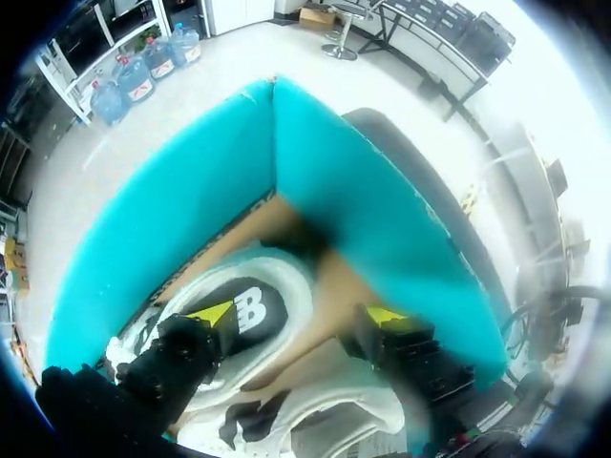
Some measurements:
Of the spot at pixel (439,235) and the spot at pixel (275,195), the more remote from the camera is the spot at pixel (275,195).
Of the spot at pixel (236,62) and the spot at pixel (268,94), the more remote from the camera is the spot at pixel (236,62).
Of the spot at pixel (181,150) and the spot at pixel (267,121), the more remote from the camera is the spot at pixel (267,121).
